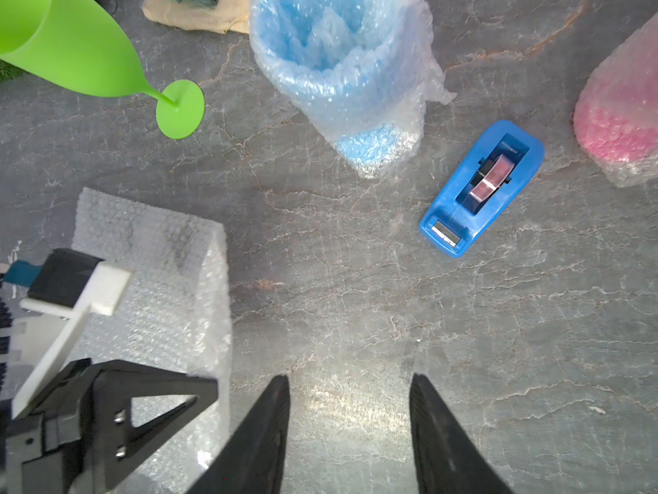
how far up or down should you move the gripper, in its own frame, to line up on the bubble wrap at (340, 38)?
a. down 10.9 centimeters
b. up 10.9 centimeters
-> b. up 10.9 centimeters
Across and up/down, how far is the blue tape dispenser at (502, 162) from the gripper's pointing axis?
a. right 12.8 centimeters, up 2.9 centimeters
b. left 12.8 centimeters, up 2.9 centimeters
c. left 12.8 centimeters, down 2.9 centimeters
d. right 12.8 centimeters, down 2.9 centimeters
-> a. right 12.8 centimeters, up 2.9 centimeters
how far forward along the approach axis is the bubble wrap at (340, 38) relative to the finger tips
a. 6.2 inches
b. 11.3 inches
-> a. 6.2 inches
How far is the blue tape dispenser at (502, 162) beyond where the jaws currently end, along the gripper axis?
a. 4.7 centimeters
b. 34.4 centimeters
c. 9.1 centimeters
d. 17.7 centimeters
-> d. 17.7 centimeters
